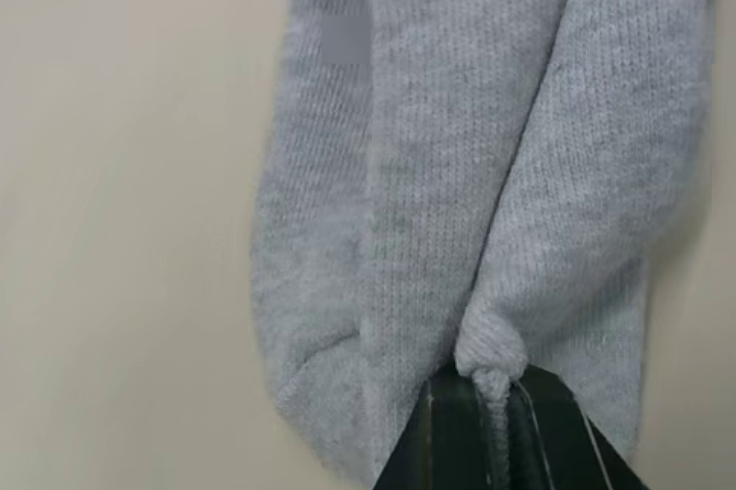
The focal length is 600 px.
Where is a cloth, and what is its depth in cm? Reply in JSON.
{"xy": [471, 185], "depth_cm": 8.7}
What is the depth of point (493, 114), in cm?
8.6
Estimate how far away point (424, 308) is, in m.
0.089
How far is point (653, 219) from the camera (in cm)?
8.7
